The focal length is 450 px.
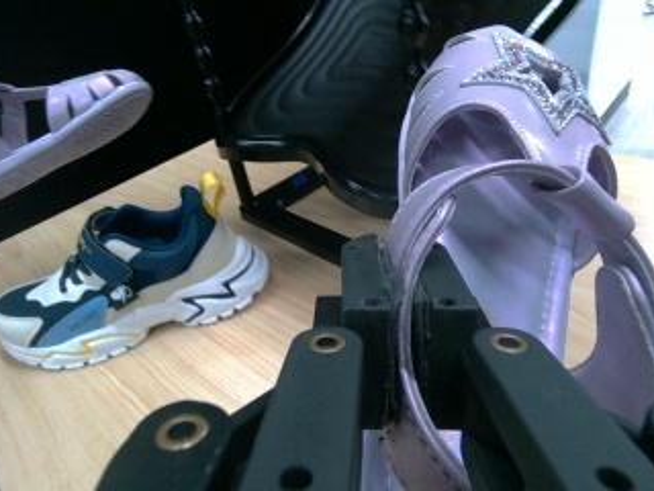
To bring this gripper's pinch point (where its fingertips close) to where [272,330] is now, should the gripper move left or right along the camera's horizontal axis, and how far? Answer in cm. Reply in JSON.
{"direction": "left", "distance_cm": 5.8}

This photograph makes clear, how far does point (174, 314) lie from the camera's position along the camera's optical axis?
0.372 meters

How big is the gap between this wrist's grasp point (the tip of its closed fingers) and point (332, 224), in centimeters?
36.3

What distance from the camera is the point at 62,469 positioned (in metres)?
0.296

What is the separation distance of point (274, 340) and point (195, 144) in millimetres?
577

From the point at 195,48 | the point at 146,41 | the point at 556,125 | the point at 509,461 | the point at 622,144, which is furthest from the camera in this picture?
the point at 622,144

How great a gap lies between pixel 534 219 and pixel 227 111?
0.387 m

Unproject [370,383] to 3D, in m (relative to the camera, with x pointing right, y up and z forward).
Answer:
(0.008, -0.024, 0.078)

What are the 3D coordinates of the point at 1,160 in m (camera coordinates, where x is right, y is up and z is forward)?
(-0.259, 0.068, 0.367)

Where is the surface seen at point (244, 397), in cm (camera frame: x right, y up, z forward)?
(-5.7, -10.6, 31.4)

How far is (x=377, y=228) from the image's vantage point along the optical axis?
45.2 cm

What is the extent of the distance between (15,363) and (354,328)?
0.416 metres

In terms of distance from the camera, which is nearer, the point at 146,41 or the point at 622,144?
the point at 146,41

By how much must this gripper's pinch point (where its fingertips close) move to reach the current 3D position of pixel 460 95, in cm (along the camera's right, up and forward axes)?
(2.3, 4.9, 1.2)

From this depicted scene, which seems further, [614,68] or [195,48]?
[614,68]

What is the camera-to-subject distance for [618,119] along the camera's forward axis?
1.863 metres

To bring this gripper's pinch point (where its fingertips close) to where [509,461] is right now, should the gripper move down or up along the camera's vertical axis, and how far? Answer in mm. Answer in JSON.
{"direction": "down", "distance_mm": 24}

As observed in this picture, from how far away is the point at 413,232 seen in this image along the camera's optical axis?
0.337 feet

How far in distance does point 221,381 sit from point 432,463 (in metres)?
0.272

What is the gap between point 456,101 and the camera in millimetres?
122

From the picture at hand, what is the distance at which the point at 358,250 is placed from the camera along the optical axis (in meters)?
0.107

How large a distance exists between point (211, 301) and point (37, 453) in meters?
0.150

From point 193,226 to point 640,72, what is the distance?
97.36 inches

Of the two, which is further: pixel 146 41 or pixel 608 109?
pixel 608 109

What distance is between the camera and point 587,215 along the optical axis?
0.325 ft

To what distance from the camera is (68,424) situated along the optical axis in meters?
0.324

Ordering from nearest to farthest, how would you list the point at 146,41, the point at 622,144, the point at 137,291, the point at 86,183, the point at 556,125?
the point at 556,125 → the point at 137,291 → the point at 86,183 → the point at 146,41 → the point at 622,144
